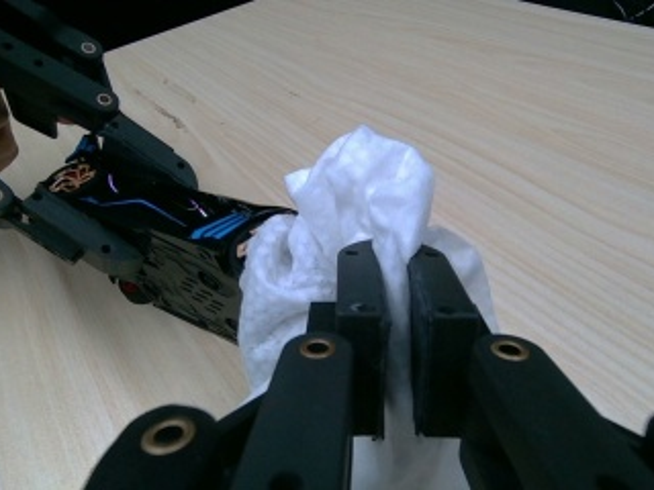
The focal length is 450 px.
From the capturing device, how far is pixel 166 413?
58 mm

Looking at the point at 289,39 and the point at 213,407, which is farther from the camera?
the point at 289,39

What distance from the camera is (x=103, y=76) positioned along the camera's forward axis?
182 millimetres

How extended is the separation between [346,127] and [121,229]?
6.85 inches

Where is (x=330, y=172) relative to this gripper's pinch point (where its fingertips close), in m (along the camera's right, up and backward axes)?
(-0.012, 0.026, -0.007)

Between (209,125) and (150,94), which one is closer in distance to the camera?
(209,125)

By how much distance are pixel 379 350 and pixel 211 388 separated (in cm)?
11.5

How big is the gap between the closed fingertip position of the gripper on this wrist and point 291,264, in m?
0.023

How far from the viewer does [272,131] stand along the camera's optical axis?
298 mm

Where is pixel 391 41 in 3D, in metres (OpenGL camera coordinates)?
(0.056, 0.175, -0.380)

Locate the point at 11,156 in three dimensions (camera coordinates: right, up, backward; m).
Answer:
(-0.148, 0.042, -0.212)

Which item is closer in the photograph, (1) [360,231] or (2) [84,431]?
(1) [360,231]

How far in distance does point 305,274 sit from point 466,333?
4.7 cm

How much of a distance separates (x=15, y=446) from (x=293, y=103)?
25.4 cm

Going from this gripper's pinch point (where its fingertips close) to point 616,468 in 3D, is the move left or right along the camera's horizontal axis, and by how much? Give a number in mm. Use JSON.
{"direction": "right", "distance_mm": 17}

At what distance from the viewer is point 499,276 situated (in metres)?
0.190

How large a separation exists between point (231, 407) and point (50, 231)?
87mm

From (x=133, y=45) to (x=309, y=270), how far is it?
0.440 metres

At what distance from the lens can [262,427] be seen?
0.175ft

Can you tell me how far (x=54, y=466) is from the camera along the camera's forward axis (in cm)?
15.7

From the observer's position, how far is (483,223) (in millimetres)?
214

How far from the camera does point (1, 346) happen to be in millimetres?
199

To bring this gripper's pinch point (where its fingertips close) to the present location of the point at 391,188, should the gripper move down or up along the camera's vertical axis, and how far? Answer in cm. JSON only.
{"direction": "up", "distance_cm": 2.0}

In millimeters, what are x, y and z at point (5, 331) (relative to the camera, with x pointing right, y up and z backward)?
(-145, -39, -204)

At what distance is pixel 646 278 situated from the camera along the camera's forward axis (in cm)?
17.9

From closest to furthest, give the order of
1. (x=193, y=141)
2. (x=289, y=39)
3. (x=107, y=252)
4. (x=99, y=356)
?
(x=107, y=252), (x=99, y=356), (x=193, y=141), (x=289, y=39)

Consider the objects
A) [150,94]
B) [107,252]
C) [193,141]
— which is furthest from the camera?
[150,94]
